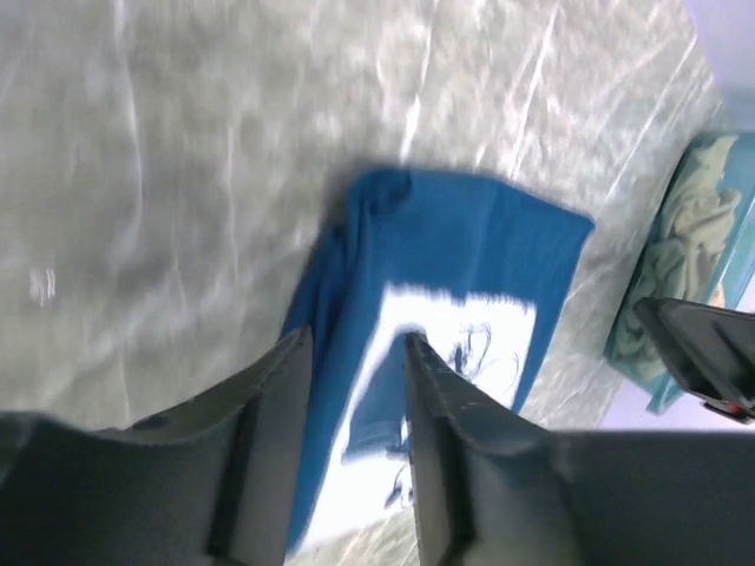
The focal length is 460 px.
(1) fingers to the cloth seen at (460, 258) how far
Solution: around 0.119m
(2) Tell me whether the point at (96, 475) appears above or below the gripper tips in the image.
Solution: below
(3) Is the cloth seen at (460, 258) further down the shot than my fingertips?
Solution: no
